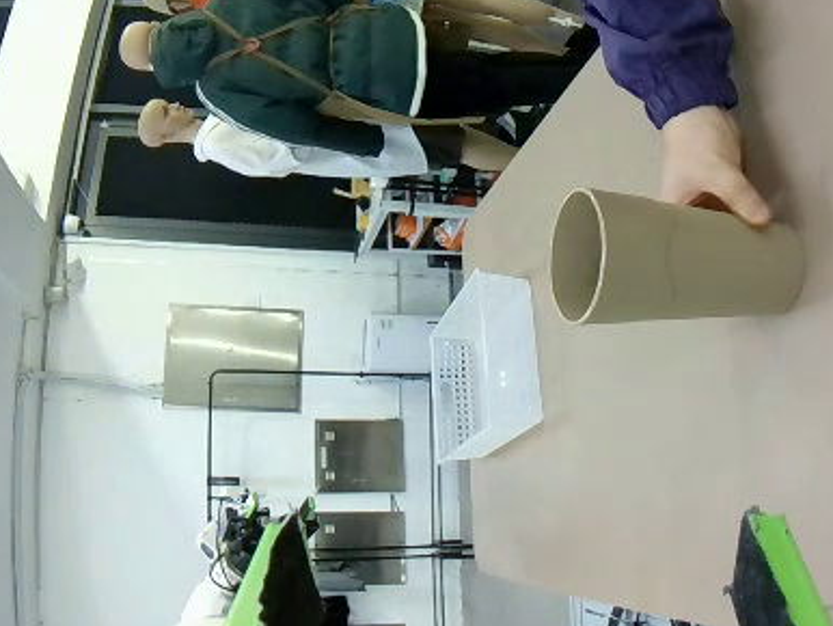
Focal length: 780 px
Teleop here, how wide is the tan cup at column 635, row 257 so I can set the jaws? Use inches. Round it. Close to 3 inches.
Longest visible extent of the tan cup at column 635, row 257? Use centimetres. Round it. It comes to about 17 centimetres.
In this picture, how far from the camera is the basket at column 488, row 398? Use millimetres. I'd estimate 1131 millimetres.
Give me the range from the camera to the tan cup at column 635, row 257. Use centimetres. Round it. The camera is 45 centimetres from the tan cup at column 635, row 257.
